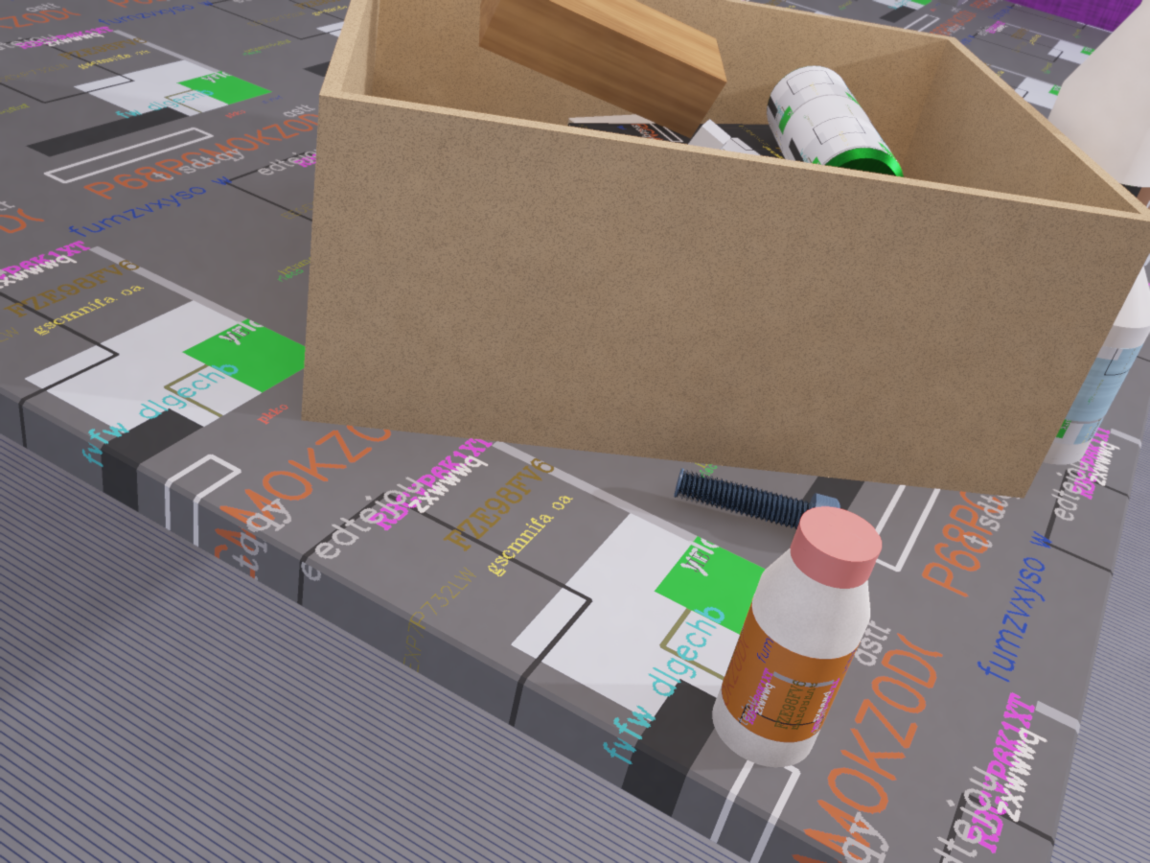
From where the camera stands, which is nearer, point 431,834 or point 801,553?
point 801,553

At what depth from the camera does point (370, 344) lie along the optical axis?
1.837ft

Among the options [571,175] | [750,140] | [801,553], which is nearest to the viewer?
[801,553]

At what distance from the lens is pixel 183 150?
2.694 feet

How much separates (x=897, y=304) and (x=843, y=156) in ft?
0.34

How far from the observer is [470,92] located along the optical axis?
78.6cm

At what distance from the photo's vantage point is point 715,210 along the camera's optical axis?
0.53m

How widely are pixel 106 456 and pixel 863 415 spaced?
1.244 ft

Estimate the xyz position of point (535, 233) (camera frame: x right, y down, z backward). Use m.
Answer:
(-0.018, -0.092, -0.532)

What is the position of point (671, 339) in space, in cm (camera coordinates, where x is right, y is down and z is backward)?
(4.8, -4.6, -57.0)

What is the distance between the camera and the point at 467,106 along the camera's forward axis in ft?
2.60

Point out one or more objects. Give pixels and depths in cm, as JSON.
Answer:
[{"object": "bottle", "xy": [798, 640], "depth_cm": 41.5}, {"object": "cube", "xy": [710, 136], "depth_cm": 68.3}]

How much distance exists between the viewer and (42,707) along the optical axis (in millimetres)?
1197

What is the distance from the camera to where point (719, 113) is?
807 mm

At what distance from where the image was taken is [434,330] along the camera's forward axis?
55.8 cm

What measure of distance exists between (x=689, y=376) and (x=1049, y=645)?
0.21m

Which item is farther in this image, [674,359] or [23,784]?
[23,784]

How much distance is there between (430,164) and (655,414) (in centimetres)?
17.5
